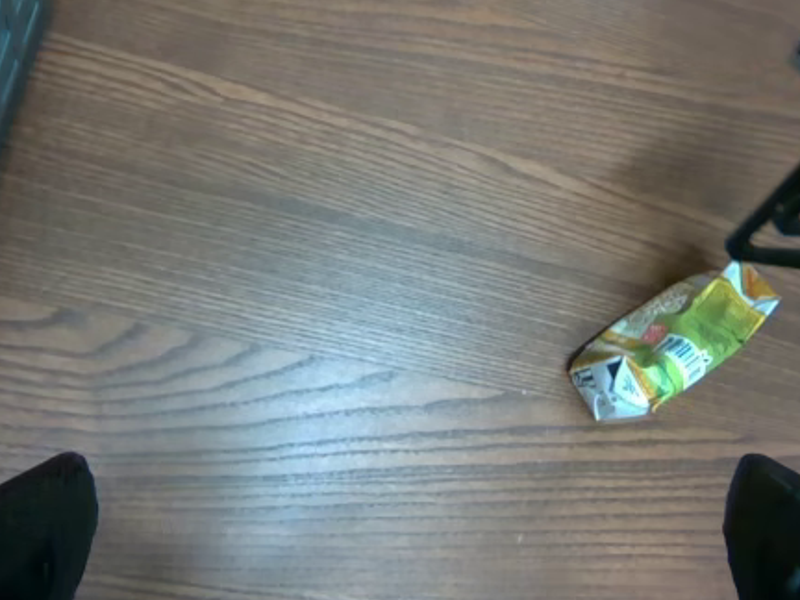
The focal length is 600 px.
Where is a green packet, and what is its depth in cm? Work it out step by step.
Pixel: (647, 358)
Endpoints: (649, 301), (701, 378)
Span in pixels = sqrt((701 - 649)^2 + (378 - 301)^2) = 93 px
Actual span ≈ 5.8 cm
Distance from the camera = focal length * actual span / span in pixels = 600 * 5.8 / 93 = 37.4 cm
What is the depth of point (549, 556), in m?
0.34
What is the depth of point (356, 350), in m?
0.35
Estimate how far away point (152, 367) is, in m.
0.32
